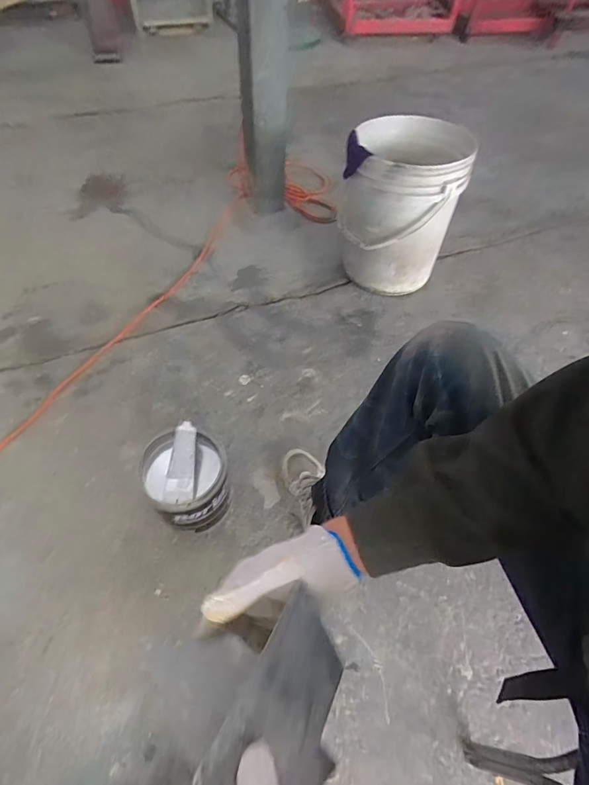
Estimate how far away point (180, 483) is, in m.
0.705
